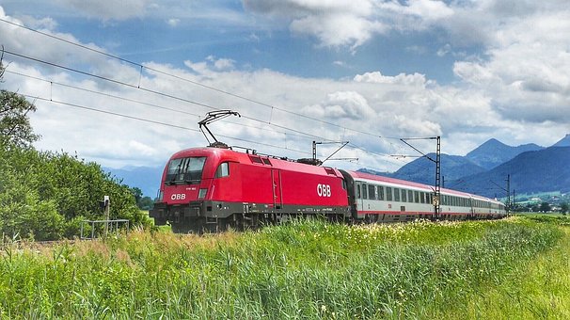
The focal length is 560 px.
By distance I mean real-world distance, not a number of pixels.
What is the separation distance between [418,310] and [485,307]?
143 cm

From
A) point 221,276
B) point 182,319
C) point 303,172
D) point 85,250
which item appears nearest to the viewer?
point 182,319

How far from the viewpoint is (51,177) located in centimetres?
2920

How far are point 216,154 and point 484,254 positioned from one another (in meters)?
11.6

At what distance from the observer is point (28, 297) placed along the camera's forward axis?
9.41m

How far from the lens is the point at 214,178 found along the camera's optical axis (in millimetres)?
23109

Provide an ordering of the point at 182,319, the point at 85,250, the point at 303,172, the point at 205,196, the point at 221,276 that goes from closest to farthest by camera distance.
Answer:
1. the point at 182,319
2. the point at 221,276
3. the point at 85,250
4. the point at 205,196
5. the point at 303,172

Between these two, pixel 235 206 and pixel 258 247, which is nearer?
pixel 258 247

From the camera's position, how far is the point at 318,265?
14.7 meters

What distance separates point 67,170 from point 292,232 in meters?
17.5

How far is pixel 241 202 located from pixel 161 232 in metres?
5.56

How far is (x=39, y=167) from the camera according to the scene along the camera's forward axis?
2908 cm

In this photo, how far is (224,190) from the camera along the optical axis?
23188mm

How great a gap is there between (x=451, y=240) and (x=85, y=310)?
1584 cm

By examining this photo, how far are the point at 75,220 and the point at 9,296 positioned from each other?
20.1 metres

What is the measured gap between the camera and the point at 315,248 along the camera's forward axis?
669 inches

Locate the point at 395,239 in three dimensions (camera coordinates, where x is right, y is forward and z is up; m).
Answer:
(3.85, 19.61, -2.77)

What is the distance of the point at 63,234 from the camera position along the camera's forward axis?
93.9 ft

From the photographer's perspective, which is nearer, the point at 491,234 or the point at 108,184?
the point at 491,234

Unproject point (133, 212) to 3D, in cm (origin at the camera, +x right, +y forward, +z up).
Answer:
(-929, 3444, -319)

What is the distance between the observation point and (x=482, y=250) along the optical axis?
17.0 metres

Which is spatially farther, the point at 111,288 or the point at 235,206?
the point at 235,206

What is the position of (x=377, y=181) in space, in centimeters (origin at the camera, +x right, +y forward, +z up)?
(677, 4116, -155)
